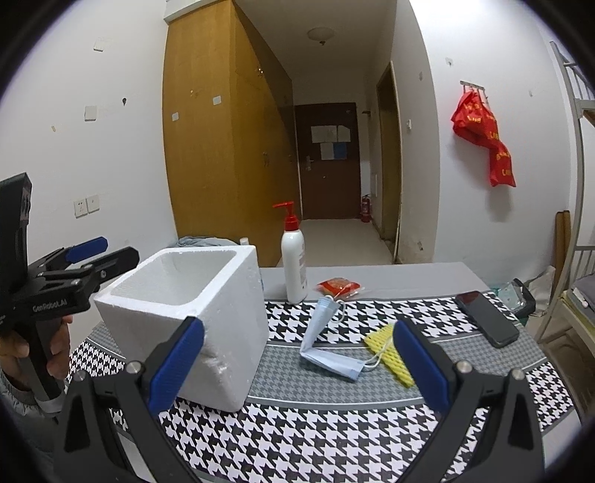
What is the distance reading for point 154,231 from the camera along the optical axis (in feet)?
4.484

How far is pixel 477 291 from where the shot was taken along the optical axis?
1.254ft

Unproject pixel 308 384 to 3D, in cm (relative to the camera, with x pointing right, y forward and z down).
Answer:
(1.4, 27.1, 17.8)

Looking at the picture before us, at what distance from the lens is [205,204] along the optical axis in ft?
4.930

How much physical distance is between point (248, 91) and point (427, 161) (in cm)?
144.1

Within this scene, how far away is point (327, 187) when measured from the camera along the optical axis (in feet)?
12.402

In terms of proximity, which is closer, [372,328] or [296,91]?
[372,328]

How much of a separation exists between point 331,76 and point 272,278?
393.9 centimetres

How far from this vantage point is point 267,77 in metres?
1.873

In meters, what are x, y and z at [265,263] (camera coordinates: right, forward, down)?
(-0.291, 2.042, 0.096)

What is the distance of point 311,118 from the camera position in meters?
3.348

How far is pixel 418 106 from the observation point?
1179mm

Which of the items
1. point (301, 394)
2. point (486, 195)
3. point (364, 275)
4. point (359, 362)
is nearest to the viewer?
point (301, 394)

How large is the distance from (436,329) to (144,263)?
0.491 meters

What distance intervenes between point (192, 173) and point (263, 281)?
4.172 ft

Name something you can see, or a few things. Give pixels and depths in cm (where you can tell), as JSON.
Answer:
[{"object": "black phone", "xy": [485, 317], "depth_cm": 30.7}, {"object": "red packet", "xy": [338, 287], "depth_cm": 45.8}, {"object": "blue face mask", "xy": [334, 362], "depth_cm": 27.7}, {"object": "white pump bottle", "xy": [293, 267], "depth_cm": 42.4}, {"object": "yellow foam net", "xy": [386, 353]}, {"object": "table", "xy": [409, 275], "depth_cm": 51.2}]

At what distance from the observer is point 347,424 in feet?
0.679

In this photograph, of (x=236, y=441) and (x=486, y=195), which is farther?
(x=486, y=195)
